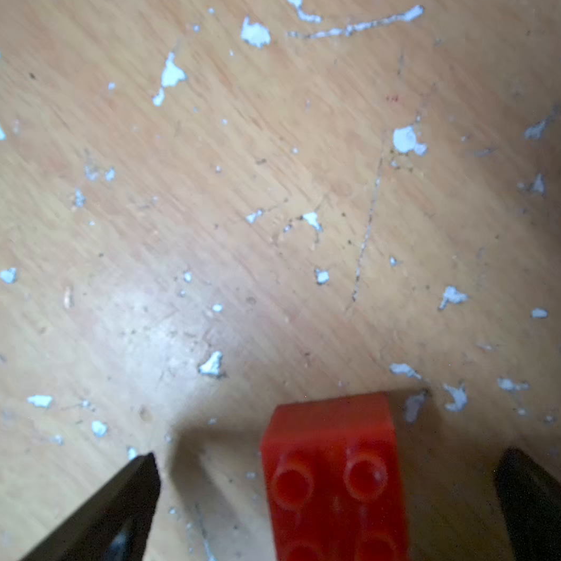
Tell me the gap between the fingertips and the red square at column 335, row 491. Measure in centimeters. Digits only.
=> 1.6
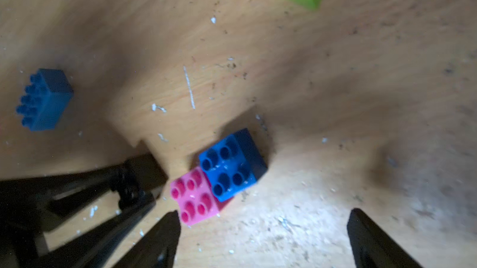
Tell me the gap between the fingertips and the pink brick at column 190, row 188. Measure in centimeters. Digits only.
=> 6.3
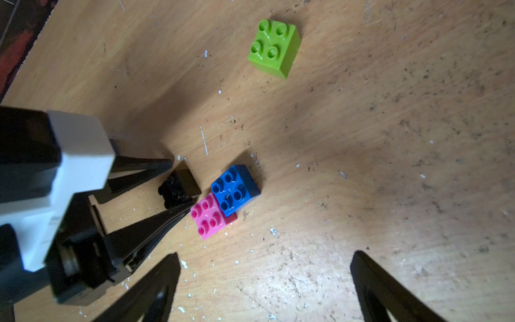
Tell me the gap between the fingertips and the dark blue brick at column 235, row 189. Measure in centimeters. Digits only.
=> 6.9
